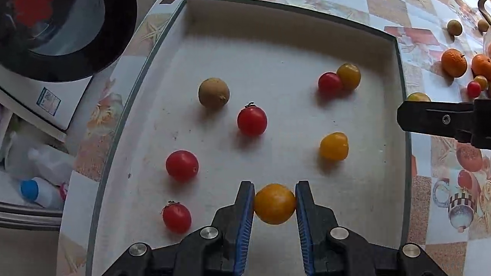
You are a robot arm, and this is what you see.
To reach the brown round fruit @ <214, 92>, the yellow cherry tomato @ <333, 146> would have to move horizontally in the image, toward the left.
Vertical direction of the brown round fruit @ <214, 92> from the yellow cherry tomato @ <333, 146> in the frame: up
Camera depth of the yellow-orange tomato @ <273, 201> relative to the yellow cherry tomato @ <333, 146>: closer.
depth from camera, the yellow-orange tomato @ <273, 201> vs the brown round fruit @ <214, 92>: closer
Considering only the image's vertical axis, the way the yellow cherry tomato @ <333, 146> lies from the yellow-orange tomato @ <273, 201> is up.
